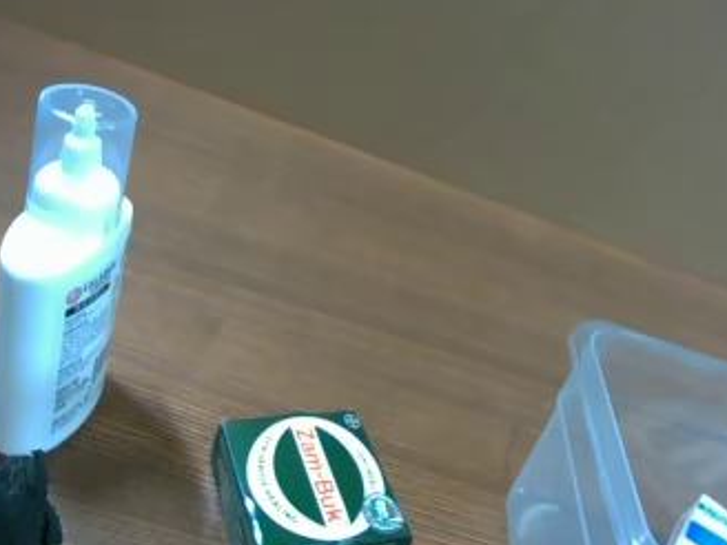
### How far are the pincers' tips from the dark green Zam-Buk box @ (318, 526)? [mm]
The gap is 180 millimetres.

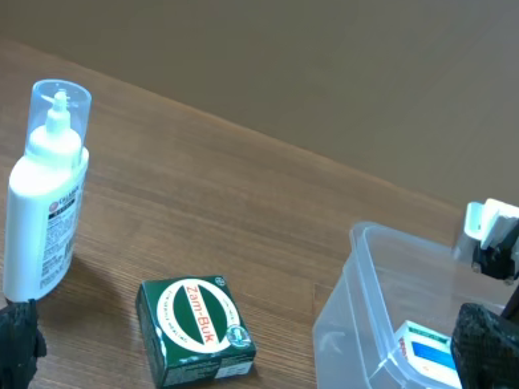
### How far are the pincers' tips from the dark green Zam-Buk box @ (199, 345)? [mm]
The gap is 181 millimetres.

